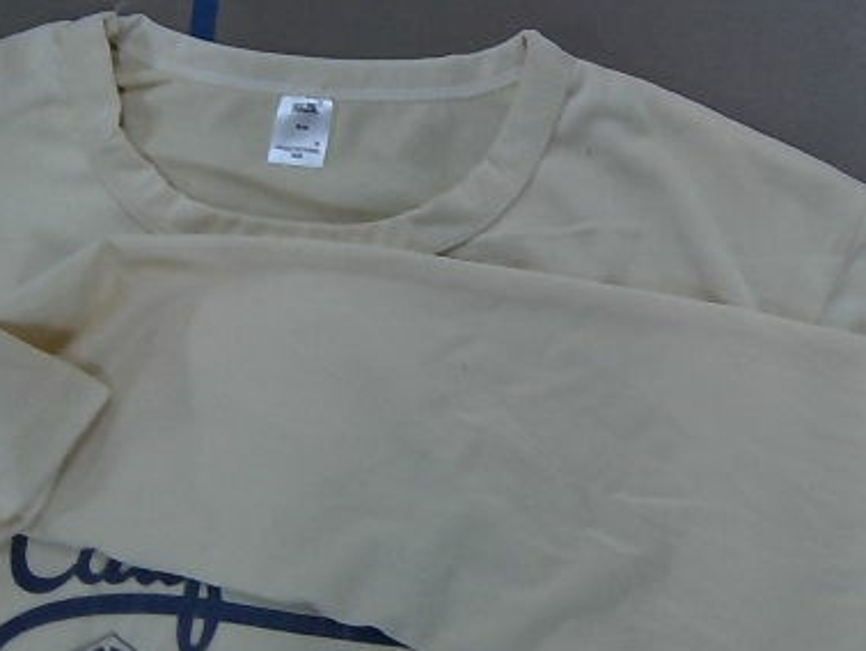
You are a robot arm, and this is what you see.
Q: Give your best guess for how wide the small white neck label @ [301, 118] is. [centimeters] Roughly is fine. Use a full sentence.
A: The small white neck label @ [301, 118] measures 2 centimeters across.
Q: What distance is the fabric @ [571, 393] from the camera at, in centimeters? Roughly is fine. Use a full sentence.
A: The camera is separated from the fabric @ [571, 393] by 35 centimeters.
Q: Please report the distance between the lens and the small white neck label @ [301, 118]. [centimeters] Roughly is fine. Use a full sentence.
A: In camera coordinates, the small white neck label @ [301, 118] has a depth of 39 centimeters.
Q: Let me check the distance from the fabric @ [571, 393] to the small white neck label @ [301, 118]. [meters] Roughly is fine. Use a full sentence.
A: As the crow flies, the fabric @ [571, 393] to the small white neck label @ [301, 118] is 0.14 meters.
